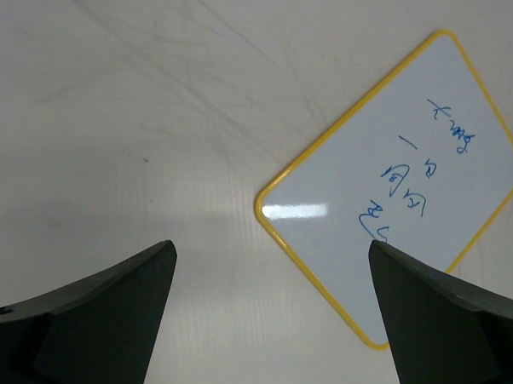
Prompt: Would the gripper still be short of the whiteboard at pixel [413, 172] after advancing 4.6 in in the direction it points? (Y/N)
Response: Y

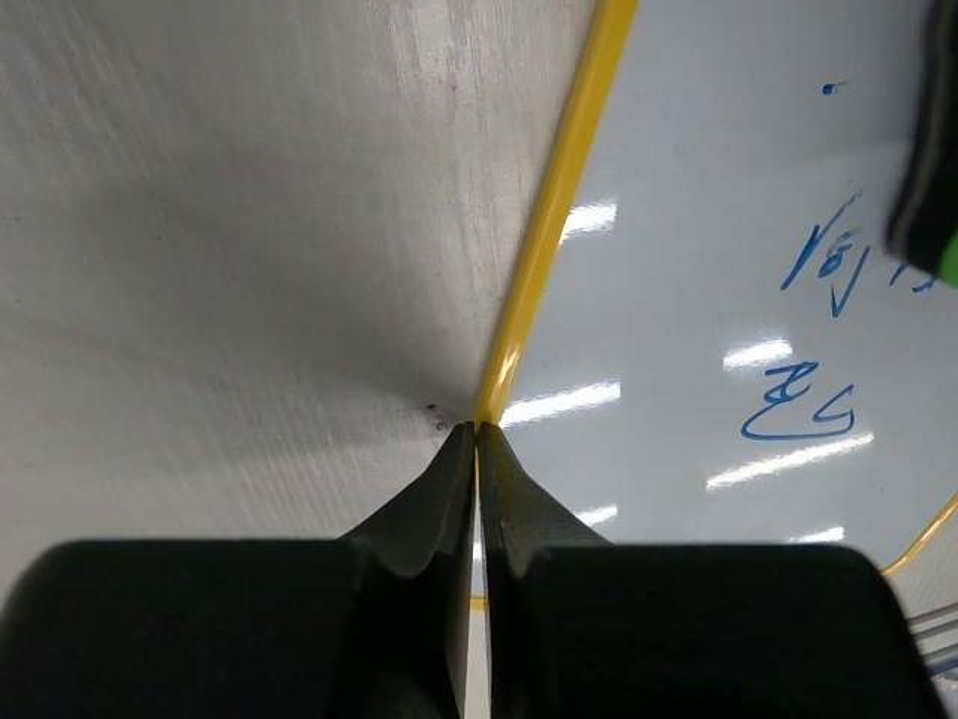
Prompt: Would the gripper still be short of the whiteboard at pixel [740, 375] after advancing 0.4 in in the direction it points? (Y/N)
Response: Y

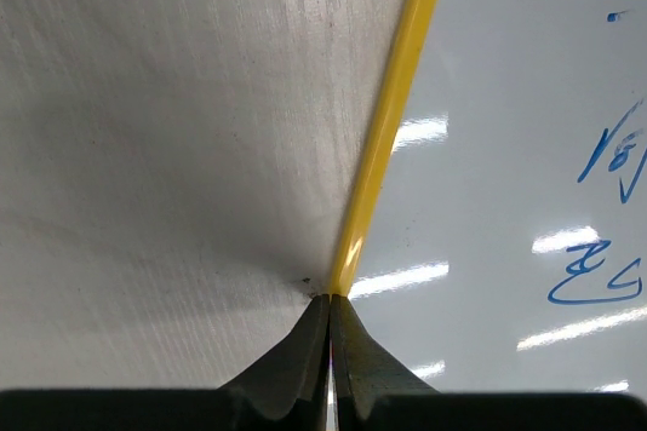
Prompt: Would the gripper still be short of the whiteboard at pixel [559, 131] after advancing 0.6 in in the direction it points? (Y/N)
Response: Y

